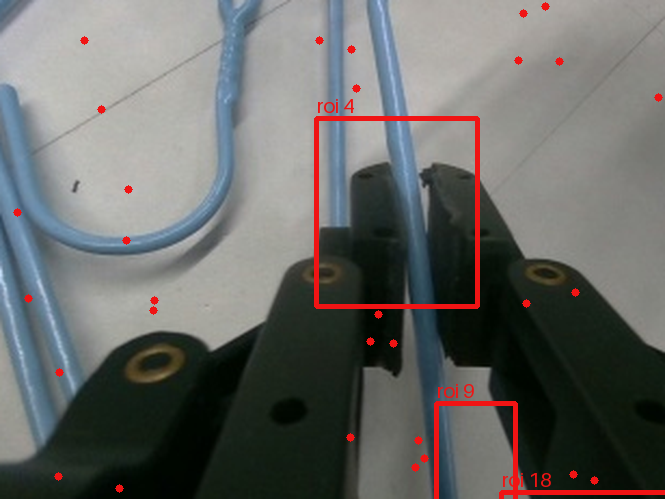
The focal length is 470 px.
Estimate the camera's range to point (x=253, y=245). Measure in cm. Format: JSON {"answer_cm": 12.6}
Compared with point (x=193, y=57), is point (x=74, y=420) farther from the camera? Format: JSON {"answer": false}
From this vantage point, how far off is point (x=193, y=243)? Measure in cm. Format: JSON {"answer_cm": 12.5}
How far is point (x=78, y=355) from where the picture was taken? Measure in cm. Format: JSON {"answer_cm": 11.3}
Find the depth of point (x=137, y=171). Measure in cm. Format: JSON {"answer_cm": 13.0}
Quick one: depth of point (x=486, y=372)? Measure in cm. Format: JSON {"answer_cm": 12.0}
